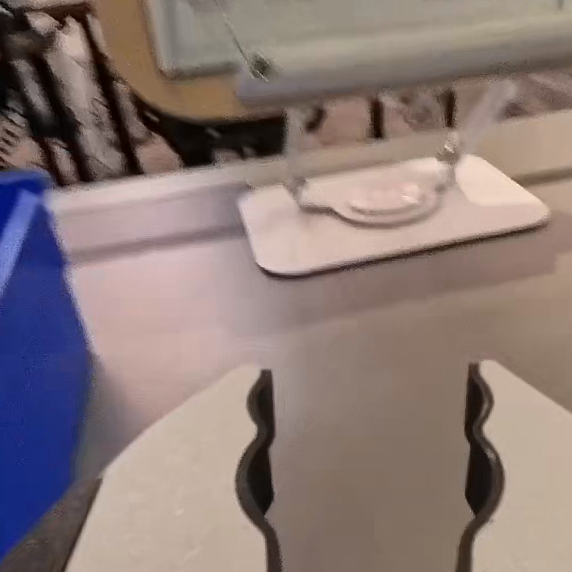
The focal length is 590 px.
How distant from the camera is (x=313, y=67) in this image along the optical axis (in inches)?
13.46

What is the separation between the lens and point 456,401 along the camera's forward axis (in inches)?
11.15

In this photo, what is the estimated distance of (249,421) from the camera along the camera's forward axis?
0.104 m

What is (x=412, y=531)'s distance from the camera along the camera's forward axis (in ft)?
0.716

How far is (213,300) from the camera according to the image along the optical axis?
41.5cm

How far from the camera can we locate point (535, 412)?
0.325ft
